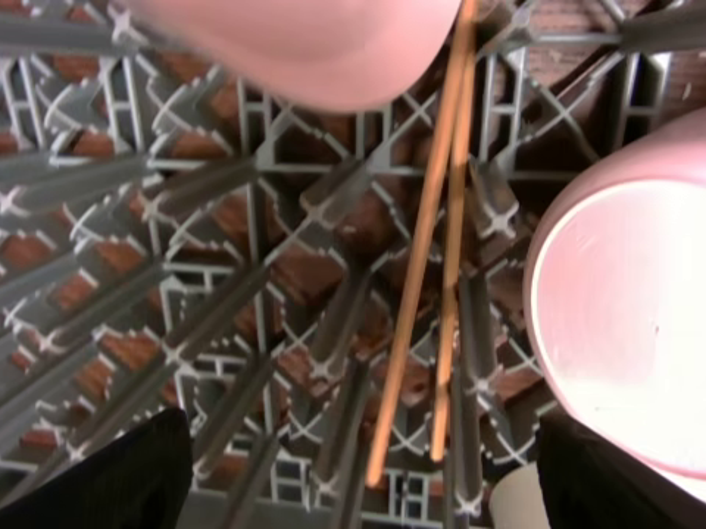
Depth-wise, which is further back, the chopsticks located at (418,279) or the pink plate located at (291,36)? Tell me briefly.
The chopsticks is more distant.

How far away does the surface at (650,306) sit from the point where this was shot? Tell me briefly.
About 126 mm.

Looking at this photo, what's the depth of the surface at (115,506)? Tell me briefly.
The surface at (115,506) sits about 69 mm away.

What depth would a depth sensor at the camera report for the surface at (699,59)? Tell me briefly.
I'd estimate 178 mm.

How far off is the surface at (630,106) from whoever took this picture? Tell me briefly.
About 183 mm.

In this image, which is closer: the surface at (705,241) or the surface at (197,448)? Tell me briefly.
The surface at (705,241) sits closer.

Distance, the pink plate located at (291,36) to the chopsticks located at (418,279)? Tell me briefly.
Straight line: 131 mm.

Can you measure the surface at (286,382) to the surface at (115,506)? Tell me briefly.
Best guess: 192 mm.

